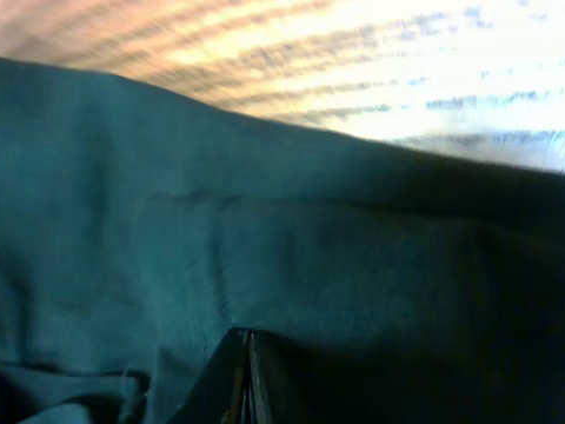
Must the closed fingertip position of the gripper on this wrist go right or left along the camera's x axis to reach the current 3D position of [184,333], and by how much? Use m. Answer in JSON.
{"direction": "left", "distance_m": 0.019}

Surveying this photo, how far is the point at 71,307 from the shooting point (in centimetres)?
12.4

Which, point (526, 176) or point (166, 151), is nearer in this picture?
point (526, 176)

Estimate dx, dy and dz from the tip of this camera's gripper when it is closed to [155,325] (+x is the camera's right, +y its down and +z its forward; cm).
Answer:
(-2.9, 0.0, 1.8)

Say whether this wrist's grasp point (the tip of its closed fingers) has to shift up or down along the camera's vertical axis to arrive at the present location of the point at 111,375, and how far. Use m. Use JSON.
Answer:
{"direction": "down", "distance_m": 0.018}

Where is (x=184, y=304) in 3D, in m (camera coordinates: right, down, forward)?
(-0.028, 0.026, 0.105)

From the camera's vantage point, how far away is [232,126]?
109mm

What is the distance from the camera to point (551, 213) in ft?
0.28

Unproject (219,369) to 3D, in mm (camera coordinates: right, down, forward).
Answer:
(-12, 29, 70)

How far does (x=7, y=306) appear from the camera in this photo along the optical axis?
134 millimetres

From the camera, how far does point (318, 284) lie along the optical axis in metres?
0.09

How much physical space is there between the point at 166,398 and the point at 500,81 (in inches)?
4.62

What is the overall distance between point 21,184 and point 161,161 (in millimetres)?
56

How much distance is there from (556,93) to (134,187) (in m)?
0.11

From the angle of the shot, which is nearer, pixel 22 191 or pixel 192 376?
pixel 192 376

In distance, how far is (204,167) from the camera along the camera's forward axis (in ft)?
0.35

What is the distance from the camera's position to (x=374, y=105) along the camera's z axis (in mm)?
102

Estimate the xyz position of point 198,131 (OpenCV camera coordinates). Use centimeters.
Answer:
(-2.5, -2.4, 11.0)

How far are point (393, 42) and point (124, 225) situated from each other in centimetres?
9.4

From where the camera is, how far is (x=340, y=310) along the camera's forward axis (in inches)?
3.43

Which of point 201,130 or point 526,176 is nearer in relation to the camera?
point 526,176

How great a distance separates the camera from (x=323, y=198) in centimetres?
9.7

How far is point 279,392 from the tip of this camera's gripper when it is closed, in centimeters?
3.4

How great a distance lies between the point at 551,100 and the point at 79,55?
0.16 m

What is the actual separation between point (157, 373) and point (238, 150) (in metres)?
0.07
